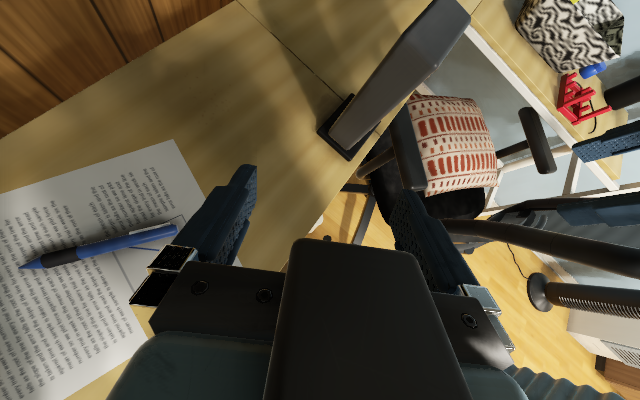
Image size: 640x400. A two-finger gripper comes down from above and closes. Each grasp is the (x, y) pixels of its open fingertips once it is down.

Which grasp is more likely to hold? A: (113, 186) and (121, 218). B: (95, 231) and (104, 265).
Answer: B

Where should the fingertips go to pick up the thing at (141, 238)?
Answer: [[102, 229], [109, 263]]

